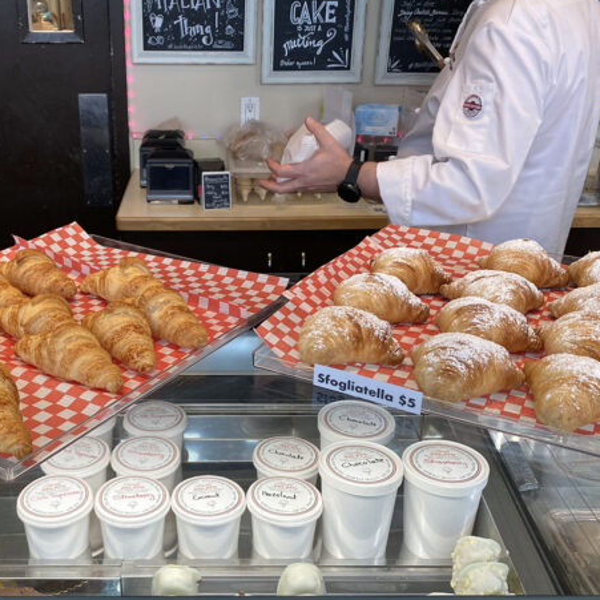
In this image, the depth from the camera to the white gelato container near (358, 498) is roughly 112.3 centimeters.
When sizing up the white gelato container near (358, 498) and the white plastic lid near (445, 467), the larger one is the white gelato container.
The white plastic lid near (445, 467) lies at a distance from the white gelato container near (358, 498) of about 10.5 centimeters.
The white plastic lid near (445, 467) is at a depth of 115.6 centimeters.
